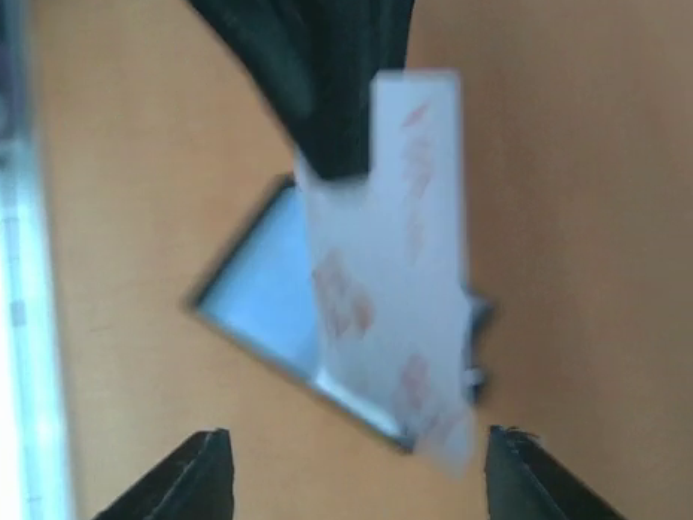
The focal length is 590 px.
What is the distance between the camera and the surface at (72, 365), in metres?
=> The camera is 0.327m from the surface at (72, 365).
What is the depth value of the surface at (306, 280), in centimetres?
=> About 34.9cm from the camera.
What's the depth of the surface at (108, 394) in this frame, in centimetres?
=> It's 32.6cm away.
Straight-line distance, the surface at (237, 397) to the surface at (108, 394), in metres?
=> About 0.071m, straight-line.
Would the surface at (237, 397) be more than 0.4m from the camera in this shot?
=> No
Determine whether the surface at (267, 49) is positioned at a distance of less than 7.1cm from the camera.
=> No
